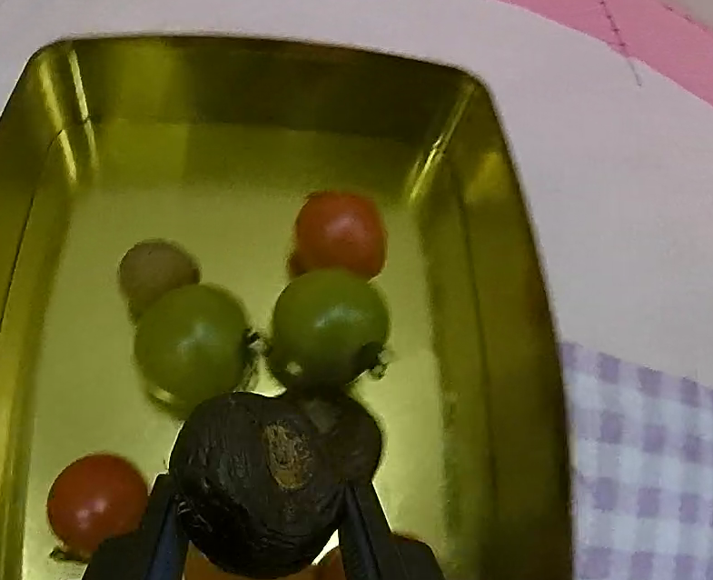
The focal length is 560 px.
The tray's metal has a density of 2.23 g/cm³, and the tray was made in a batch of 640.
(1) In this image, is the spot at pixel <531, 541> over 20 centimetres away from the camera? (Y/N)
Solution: N
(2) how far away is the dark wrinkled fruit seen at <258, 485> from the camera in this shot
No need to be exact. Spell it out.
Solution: eleven centimetres
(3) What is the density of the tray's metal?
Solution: The tray's metal has a density of 2.23 g/cm³.
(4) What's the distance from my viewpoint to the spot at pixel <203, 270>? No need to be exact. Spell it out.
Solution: nineteen centimetres
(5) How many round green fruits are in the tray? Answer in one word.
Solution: Two
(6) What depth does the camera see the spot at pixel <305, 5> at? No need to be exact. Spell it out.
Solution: twenty-nine centimetres
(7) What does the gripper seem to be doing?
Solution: It seems to be picking up or putting down a dark, wrinkled item at the metallic tray.
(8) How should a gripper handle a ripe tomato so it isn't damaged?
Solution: Hold it gently with light, even pressure so that its skin doesn't split.
